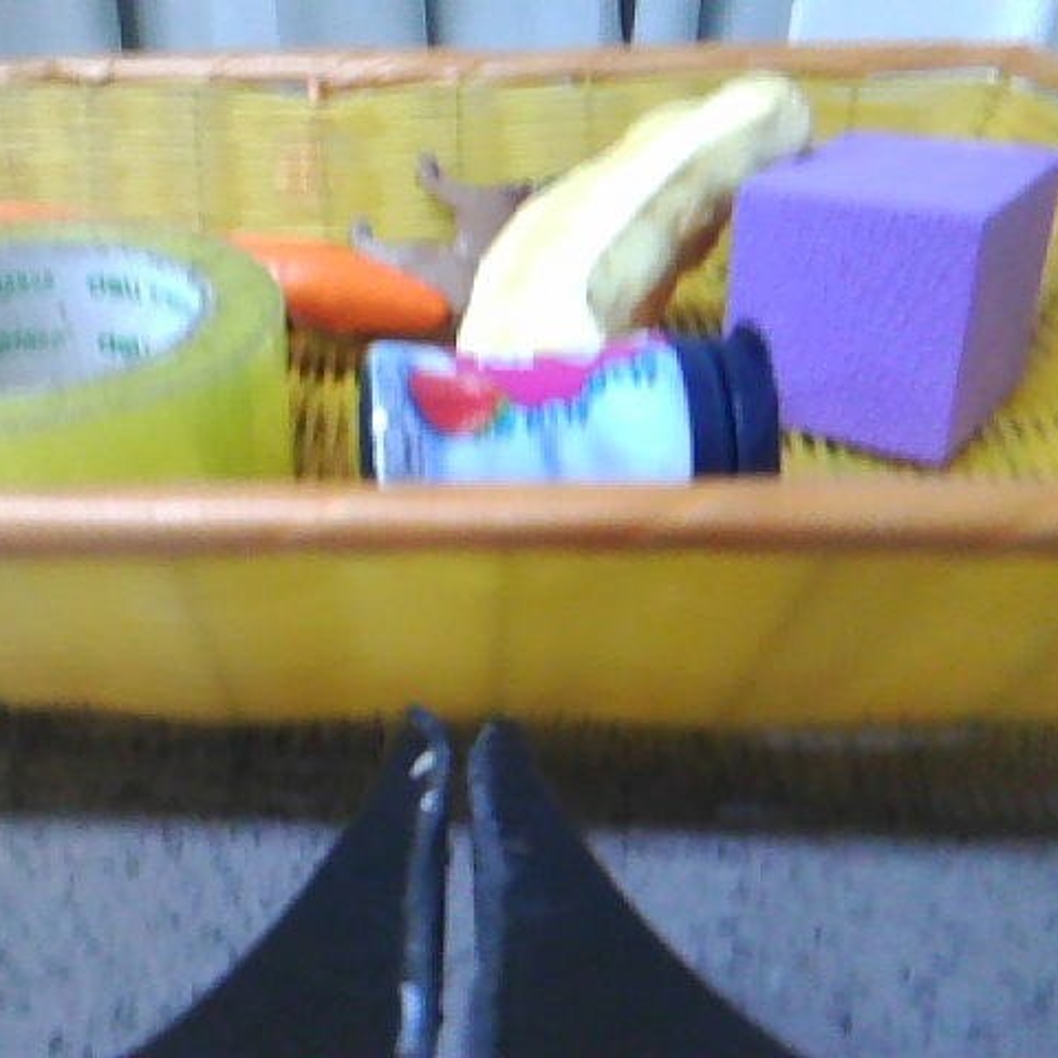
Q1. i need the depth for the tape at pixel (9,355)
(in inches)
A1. 10.6 in.

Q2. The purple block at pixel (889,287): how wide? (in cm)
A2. About 8.1 cm across.

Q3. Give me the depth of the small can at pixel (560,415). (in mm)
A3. That's 203 mm.

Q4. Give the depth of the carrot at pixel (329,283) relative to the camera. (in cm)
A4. 30.4 cm from the camera.

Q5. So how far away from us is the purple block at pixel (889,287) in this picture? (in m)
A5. About 0.251 m from the camera.

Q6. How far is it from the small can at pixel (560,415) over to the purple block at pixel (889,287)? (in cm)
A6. I get 10.0 cm.

